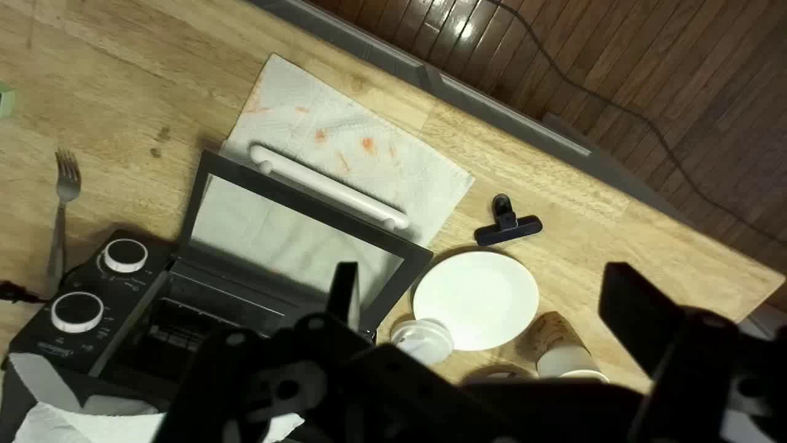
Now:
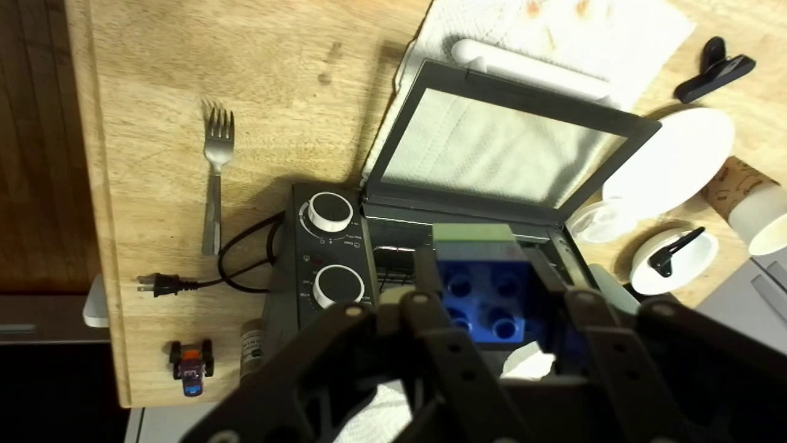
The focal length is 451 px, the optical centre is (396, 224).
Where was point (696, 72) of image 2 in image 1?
[491, 221]
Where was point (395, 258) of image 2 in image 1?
[197, 318]
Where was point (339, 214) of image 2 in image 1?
[131, 258]
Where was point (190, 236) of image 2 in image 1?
[39, 255]
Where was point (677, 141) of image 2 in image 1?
[478, 280]
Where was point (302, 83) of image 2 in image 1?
[138, 152]
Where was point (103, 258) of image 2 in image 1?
out of view
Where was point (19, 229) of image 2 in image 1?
hidden
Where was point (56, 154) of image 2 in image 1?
hidden
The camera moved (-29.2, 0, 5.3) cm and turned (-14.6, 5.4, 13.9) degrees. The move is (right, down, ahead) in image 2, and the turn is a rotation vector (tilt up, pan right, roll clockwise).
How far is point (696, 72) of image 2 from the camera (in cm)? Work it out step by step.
Match in image 1: (491, 221)
Lens distortion: small
With the camera's turn undone = (491, 221) rotated by (14.6, -5.4, -13.9) degrees = (433, 87)
Parallax in x = 433 - 696 = -263 px
Pixels from centre = 433 - 396 = 37 px
Depth = (focal length * move right - pixels from centre * move ahead) / parallax = (451 * (-29.2) - 37 * 5.3) / (-263) = (-13169.2 - 196.1) / (-263) = -13365.3 / (-263) = 50.8 cm
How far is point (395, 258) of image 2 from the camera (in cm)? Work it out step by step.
Match in image 1: (197, 318)
Lens distortion: small
With the camera's turn undone = (197, 318) rotated by (14.6, -5.4, -13.9) degrees = (167, 255)
Parallax in x = 167 - 395 = -228 px
Pixels from centre = 167 - 396 = -229 px
Depth = (focal length * move right - pixels from centre * move ahead) / parallax = (451 * (-29.2) - (-229) * 5.3) / (-228) = (-13169.2 - (-1213.7)) / (-228) = -11955.5 / (-228) = 52.4 cm
